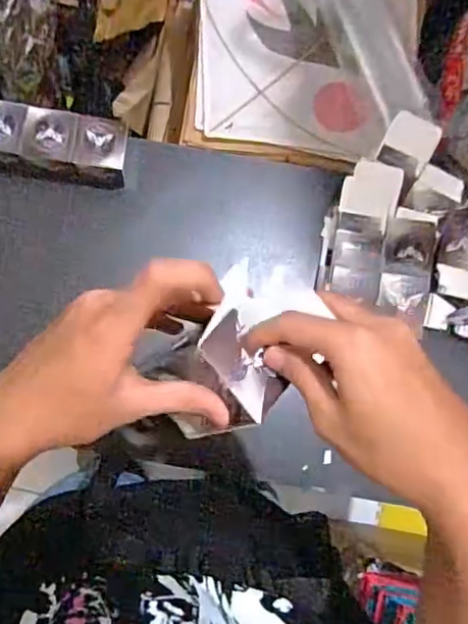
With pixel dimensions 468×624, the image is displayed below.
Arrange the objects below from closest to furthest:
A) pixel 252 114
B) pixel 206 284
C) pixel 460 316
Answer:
pixel 206 284 → pixel 460 316 → pixel 252 114

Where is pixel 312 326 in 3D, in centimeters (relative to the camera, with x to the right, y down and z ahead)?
(4.3, 0.8, 33.1)

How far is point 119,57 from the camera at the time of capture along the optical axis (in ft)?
4.154

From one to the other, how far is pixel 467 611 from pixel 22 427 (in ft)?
0.816

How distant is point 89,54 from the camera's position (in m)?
1.252

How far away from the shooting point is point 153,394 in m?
0.331

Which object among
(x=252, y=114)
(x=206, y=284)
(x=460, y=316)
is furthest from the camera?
(x=252, y=114)

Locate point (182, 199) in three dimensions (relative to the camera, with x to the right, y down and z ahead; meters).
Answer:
(-0.070, -0.149, 0.774)

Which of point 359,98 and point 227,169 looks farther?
point 359,98

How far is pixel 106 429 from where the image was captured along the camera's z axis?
33.2cm

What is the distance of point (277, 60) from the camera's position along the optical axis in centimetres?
90.9

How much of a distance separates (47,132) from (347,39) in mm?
493

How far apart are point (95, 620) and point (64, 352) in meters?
0.143

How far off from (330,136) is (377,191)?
0.674 ft

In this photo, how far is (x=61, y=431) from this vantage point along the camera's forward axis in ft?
1.077

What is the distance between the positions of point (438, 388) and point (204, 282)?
0.129 m

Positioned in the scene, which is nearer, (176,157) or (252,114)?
(176,157)

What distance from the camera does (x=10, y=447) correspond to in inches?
12.75

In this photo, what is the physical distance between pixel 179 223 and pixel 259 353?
1.477 feet

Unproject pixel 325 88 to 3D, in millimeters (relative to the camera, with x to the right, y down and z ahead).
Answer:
(134, -333, 895)

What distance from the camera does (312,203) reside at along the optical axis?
0.759 meters

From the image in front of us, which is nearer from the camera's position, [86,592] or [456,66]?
[86,592]

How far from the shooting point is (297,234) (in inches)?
30.02
